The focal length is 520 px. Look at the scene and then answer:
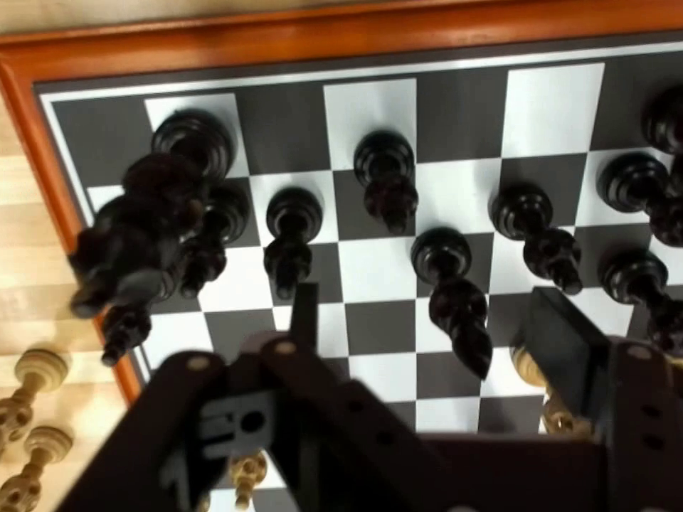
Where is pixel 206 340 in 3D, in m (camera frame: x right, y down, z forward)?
(-0.077, 0.049, 0.298)

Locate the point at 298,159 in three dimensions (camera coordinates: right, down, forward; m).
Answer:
(-0.020, -0.045, 0.242)

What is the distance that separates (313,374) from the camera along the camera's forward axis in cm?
10.8

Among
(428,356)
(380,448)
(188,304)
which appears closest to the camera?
(380,448)

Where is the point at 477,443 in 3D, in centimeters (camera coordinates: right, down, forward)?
(2.4, 3.4, 9.4)

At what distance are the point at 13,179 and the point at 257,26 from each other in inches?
6.08

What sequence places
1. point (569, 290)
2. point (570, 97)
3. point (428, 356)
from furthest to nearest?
point (428, 356)
point (570, 97)
point (569, 290)

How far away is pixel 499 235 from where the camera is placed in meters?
0.264

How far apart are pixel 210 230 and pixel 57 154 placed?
81 mm

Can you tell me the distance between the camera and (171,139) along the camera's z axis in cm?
22.5

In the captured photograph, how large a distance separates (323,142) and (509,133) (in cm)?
8.4

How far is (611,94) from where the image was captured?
22.7cm

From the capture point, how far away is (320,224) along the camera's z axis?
0.251 meters

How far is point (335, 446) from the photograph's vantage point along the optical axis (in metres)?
0.086

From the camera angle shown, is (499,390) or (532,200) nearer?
(532,200)

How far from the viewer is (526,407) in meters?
0.328

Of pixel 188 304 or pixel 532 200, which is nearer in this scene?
pixel 532 200

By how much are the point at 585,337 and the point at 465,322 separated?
0.082 meters

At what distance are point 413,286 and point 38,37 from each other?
0.209m

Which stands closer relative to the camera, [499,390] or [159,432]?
[159,432]

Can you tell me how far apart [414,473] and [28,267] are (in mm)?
291

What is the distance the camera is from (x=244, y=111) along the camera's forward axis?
23.0 centimetres

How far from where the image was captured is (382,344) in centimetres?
30.1
